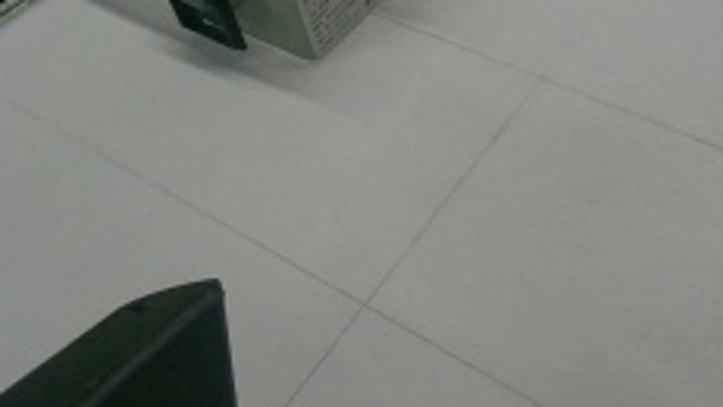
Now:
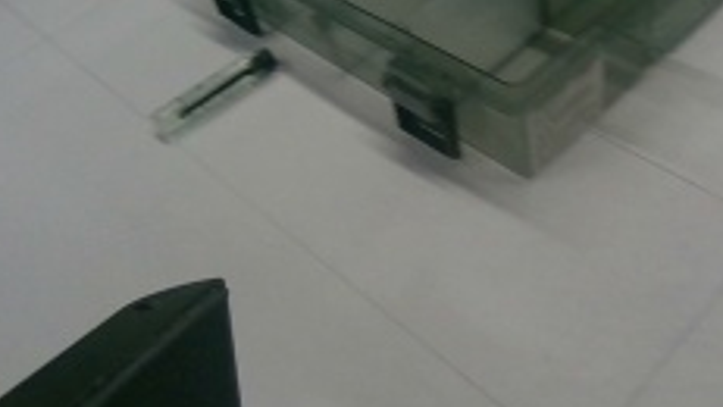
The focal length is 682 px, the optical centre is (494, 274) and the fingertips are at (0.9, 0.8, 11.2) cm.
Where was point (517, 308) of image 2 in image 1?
[307, 177]
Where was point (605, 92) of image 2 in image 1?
out of view
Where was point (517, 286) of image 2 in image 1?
[306, 158]
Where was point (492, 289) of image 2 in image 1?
[282, 164]
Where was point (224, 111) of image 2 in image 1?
out of view
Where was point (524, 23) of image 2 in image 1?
out of view
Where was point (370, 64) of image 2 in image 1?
out of view
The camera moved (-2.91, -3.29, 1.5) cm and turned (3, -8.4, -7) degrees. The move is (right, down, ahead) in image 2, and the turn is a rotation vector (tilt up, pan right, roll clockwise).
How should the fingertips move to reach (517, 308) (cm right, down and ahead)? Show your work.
In image 1: (307, 177)
Lens distortion: small
Corrected for the turn = (307, 177) rotated by (-3, 8.4, 7) degrees = (422, 200)
Disparity in y = 200 - 308 = -108 px
Pixels from centre = 200 - 274 = -74 px
Depth = (focal length · move down - pixels from centre · move ahead) / disparity = (682 · (-3.29) - (-74) · 1.5) / (-108) = (-2243.78 - (-111)) / (-108) = -2132.78 / (-108) = 19.7 cm
Right of the camera = (x - centre x) · depth / focal length = (517 - 494) · 19.7 / 682 = 0.7 cm
Down from the camera = (y - centre y) · depth / focal length = (308 - 274) · 19.7 / 682 = 1.0 cm
Offset = (right, down, depth) - fingertips = (0.7, 1.0, 19.7) - (0.9, 0.8, 11.2) = (-0.2, 0.2, 8.5) cm
Would closing now pinch that exact spot? no
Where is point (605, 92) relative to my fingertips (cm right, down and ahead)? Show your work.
In image 1: out of view, so can't triangulate
Depth by eye ≈ 22.1 cm
Right of the camera = (x - centre x) · depth / focal length = (605 - 494) · 22.1 / 682 = 3.6 cm
Down from the camera = (y - centre y) · depth / focal length = (92 - 274) · 22.1 / 682 = -5.9 cm
Offset = (right, down, depth) - fingertips = (3.6, -5.9, 22.1) - (0.9, 0.8, 11.2) = (2.7, -6.7, 10.9) cm
Would closing now pinch that exact spot? no
